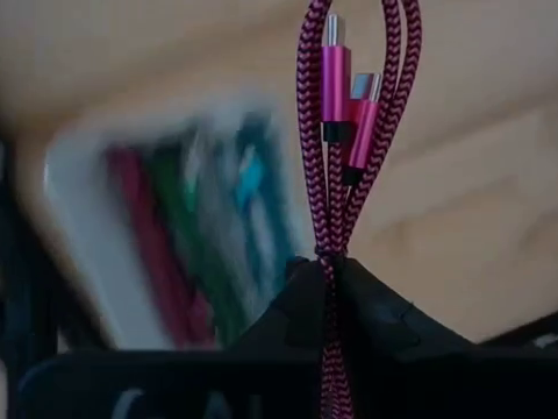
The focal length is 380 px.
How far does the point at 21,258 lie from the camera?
0.995 feet

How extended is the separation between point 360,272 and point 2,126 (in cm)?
30.7

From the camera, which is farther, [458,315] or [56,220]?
[458,315]

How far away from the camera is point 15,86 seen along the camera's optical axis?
0.921 ft

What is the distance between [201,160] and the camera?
0.301 metres

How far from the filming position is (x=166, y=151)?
29.8 centimetres

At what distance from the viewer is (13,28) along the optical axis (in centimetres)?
27.2

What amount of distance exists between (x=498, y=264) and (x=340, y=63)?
0.318m

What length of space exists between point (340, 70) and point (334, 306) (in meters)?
0.063

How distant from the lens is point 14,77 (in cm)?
27.9

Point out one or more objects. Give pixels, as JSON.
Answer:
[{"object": "magenta braided USB-C cable", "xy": [356, 128]}]

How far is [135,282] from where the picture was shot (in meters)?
0.322

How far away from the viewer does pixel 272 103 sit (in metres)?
0.294

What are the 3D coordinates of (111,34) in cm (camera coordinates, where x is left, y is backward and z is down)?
(12.0, -27.6, -12.6)

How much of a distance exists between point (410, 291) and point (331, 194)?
27.3cm

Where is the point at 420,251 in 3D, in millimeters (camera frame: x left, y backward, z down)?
(-127, -332, 38)

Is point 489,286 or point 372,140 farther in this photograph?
point 489,286

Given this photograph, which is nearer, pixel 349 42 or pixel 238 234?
pixel 349 42
